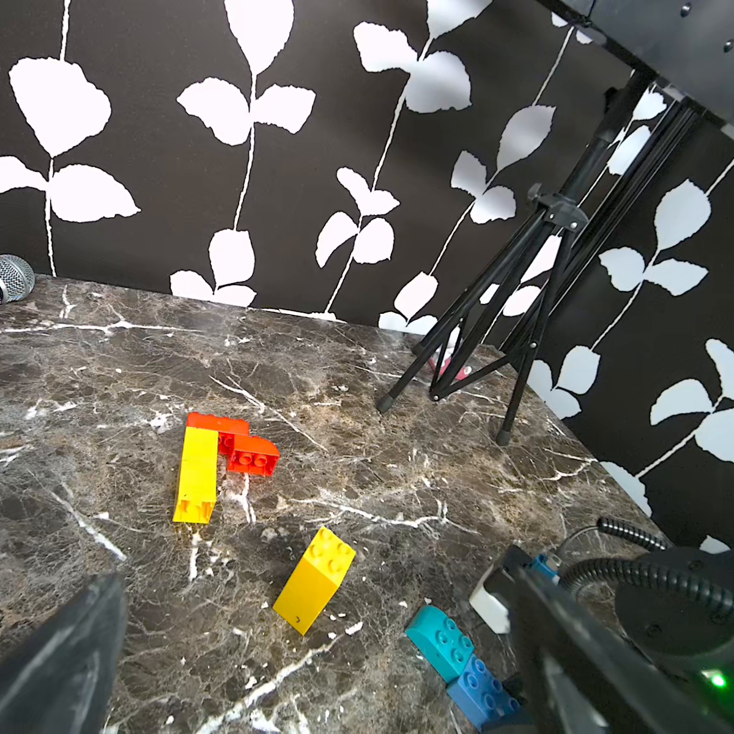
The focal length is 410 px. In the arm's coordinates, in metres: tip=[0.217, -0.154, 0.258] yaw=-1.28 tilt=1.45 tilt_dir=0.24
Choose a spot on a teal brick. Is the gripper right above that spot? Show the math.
Teal brick: pixel (445, 646)
Going straight down, the gripper lands: below the picture
Offset right in the picture ≈ 0.204 m
Offset up in the picture ≈ 0.106 m
Picture right, in the arm's axes = (cos(yaw), sin(yaw)) = (cos(-1.28), sin(-1.28)) = (0.287, -0.958)
Picture up, in the arm's axes = (-sin(yaw), cos(yaw)) = (0.958, 0.287)
Move = offset right × picture right + offset up × picture up = 0.204 × (0.287, -0.958) + 0.106 × (0.958, 0.287) = (0.160, -0.165) m
Goal = tip + move = (0.217, -0.154) + (0.160, -0.165) = (0.377, -0.319) m
Distance to move = √(0.160² + (-0.165)²) = 0.230 m
Lined up (within 0.02 m)? 0.230 ≥ 0.02, so no
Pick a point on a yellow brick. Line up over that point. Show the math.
Yellow brick: pixel (318, 574)
Going straight down, the gripper lands: below the picture
Offset right in the picture ≈ 0.071 m
Offset up in the picture ≈ 0.110 m
Picture right, in the arm's axes = (cos(yaw), sin(yaw)) = (cos(-1.28), sin(-1.28)) = (0.287, -0.958)
Picture up, in the arm's axes = (-sin(yaw), cos(yaw)) = (0.958, 0.287)
Move = offset right × picture right + offset up × picture up = 0.071 × (0.287, -0.958) + 0.110 × (0.958, 0.287) = (0.126, -0.036) m
Goal = tip + move = (0.217, -0.154) + (0.126, -0.036) = (0.343, -0.190) m
Distance to move = √(0.126² + (-0.036)²) = 0.131 m
Lined up before the move (within 0.02 m)? 0.131 ≥ 0.02, so no
